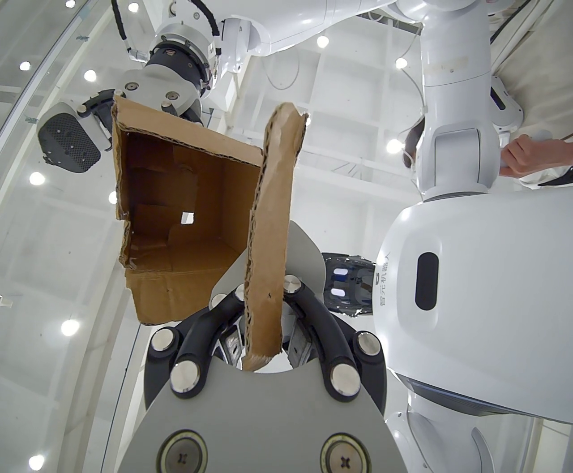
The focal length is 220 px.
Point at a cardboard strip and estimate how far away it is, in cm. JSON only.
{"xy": [287, 125], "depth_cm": 8.6}
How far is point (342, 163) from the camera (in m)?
3.977
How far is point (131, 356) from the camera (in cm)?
330.7
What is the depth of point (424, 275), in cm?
25.2
